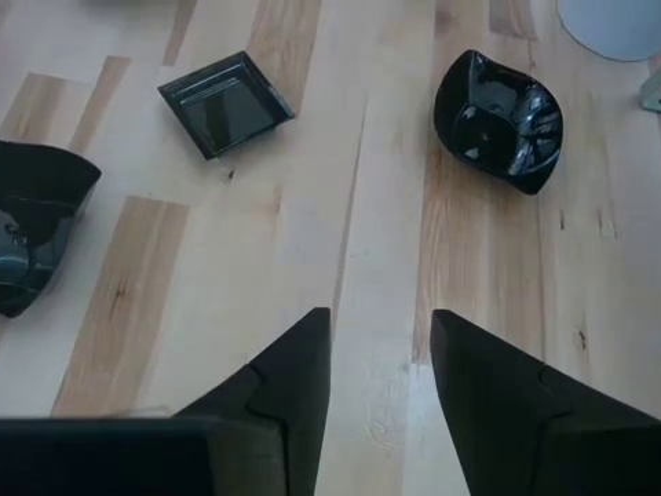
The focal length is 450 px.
Query: Turn this picture through a full turn: is the curled leaf-like black plate at pixel (496, 108) then on the left or right of it?
Result: Right.
Query: Would swinging the camera right bring the square raised-rim black plate at pixel (226, 104) closer to the middle of the image?
Result: No.
